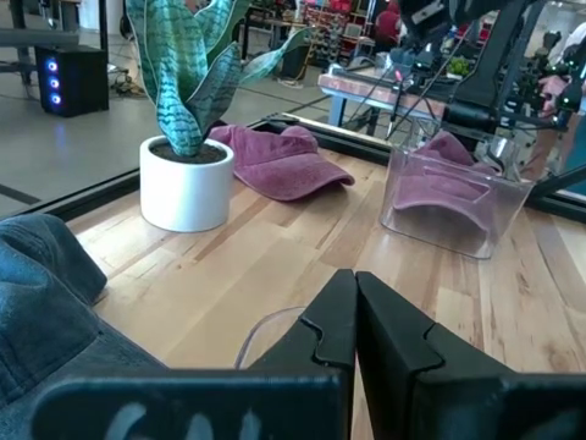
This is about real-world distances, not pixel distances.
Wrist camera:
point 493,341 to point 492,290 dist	9.1 centimeters.
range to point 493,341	34.3 centimeters.
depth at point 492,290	41.8 centimeters.
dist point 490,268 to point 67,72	363.7 centimeters.
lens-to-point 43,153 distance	271.7 centimeters.
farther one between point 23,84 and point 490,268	Point 23,84.
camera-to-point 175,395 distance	3.6 centimeters.
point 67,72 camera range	324.5 centimeters.
